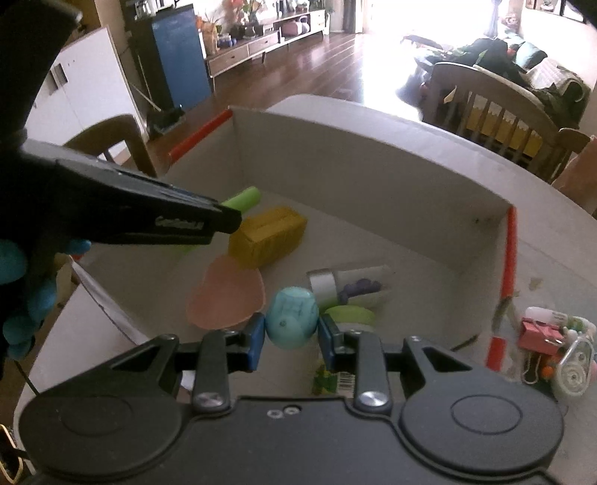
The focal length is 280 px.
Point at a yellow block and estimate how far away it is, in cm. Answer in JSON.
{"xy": [268, 235], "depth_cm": 23.2}
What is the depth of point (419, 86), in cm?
211.4
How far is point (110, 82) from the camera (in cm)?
120.5
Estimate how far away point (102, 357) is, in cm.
22.6
